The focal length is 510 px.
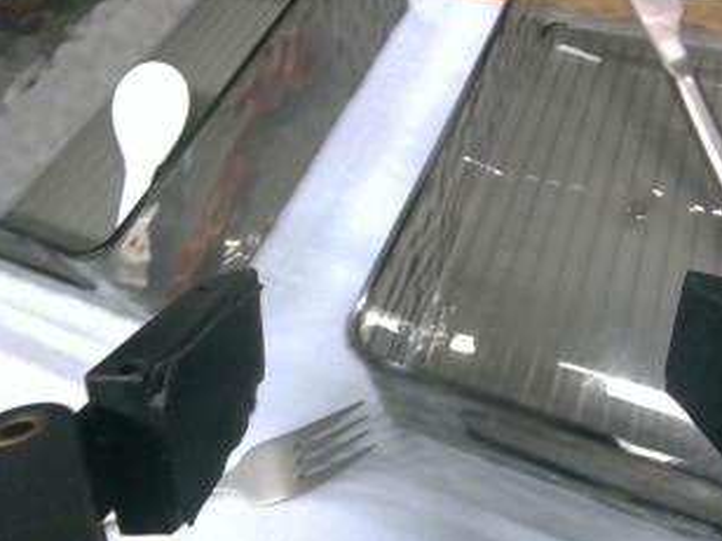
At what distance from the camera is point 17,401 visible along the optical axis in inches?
9.26

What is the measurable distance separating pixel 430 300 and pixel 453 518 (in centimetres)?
8.5

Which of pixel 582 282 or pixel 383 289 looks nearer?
pixel 383 289

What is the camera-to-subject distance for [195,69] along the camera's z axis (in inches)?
12.94

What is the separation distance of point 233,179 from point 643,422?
0.612 feet

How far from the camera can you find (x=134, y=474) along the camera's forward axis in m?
0.068

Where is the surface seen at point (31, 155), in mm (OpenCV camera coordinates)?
(-179, -63, 298)

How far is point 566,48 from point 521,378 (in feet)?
0.658

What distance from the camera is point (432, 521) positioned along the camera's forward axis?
17.9 centimetres

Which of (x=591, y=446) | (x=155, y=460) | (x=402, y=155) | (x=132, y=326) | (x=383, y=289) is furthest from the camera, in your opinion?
(x=402, y=155)

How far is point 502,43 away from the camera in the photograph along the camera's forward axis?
197 mm

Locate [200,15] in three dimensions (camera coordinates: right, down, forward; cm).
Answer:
(-10.8, -17.4, 35.8)

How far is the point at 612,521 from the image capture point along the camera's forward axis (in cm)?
16.7

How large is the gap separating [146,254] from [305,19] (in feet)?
0.412

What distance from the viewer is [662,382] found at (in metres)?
0.184

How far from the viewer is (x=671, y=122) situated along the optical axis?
244 mm

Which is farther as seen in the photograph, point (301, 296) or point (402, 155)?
point (402, 155)
